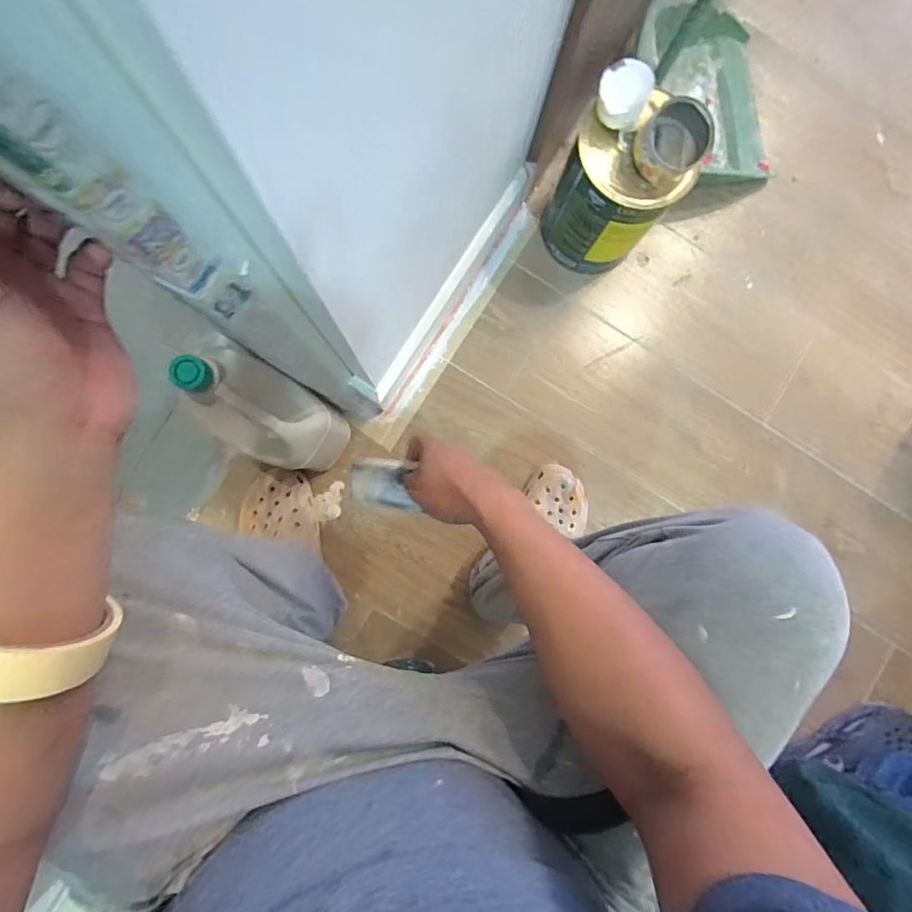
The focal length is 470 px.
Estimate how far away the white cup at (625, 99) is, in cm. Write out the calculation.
Edge pixels: (626, 57), (626, 131)
Real span: about 9.1 cm
Span in pixels = 131 - 57 = 74 px
Distance from the camera = focal length * real span / span in pixels = 470 * 9.1 / 74 = 57.8 cm
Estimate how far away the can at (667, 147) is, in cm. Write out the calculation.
Edge pixels: (667, 94), (667, 187)
Real span: about 11.6 cm
Span in pixels = 187 - 94 = 93 px
Distance from the camera = focal length * real span / span in pixels = 470 * 11.6 / 93 = 58.6 cm
